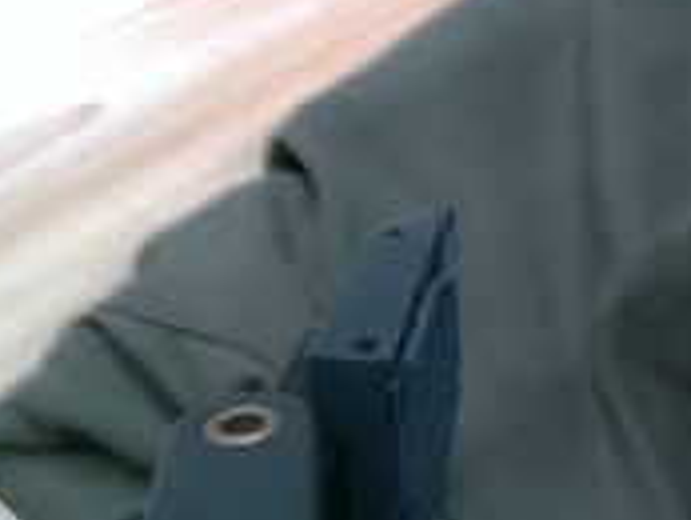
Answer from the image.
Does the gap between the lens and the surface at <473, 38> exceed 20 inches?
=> no
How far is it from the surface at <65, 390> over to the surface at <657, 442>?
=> Just about 3.6 inches.
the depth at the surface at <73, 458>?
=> 5.2 inches, roughly.
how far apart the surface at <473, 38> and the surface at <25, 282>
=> About 3.9 inches apart.
